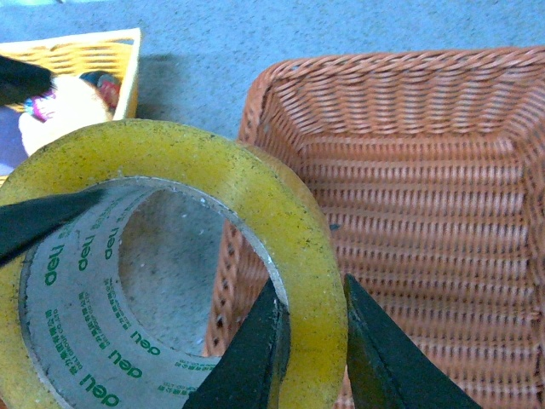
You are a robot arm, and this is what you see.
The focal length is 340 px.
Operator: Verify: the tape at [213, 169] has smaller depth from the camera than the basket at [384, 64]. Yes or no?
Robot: yes
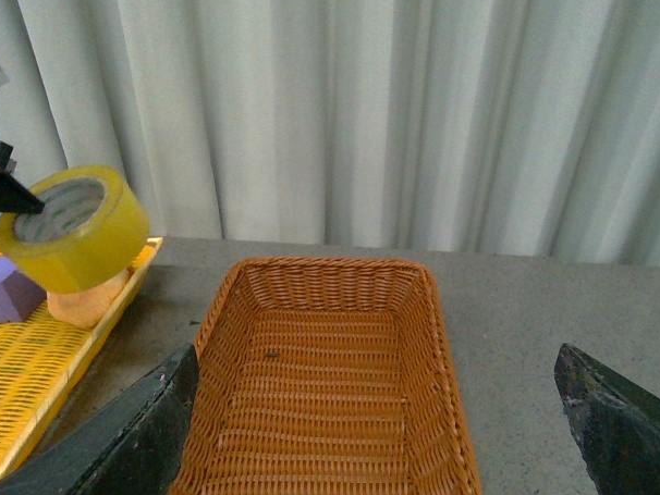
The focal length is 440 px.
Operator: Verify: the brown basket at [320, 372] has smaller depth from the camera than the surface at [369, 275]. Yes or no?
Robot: yes
